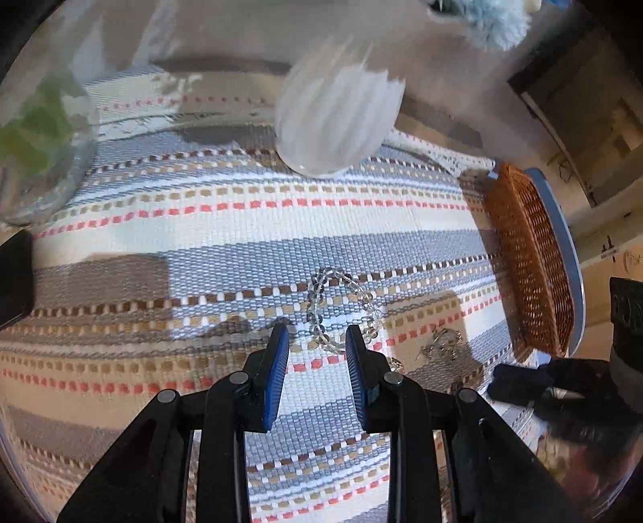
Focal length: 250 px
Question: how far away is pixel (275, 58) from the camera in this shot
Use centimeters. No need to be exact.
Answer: 19cm.

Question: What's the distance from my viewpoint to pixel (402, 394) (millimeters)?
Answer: 70mm.

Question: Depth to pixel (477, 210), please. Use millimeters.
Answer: 294mm.

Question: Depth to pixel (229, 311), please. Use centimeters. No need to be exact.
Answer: 16cm.

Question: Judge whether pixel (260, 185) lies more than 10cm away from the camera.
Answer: Yes.

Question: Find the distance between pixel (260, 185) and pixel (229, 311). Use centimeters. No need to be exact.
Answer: 10cm.

